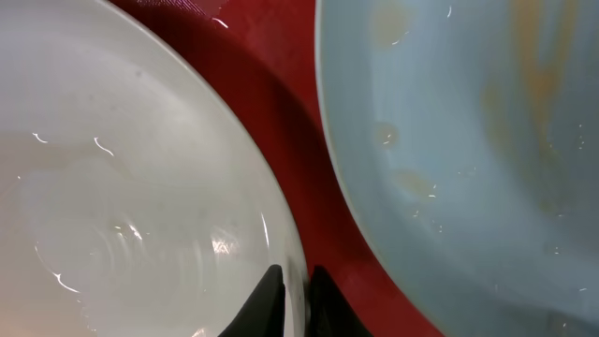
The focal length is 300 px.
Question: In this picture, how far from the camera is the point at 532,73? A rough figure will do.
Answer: 0.08 metres.

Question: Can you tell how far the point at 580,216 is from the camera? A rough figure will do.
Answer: 0.09 metres.

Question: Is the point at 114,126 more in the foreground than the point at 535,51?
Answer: No.

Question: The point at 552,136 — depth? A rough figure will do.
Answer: 0.08 metres.

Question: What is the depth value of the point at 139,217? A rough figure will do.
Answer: 0.11 metres.

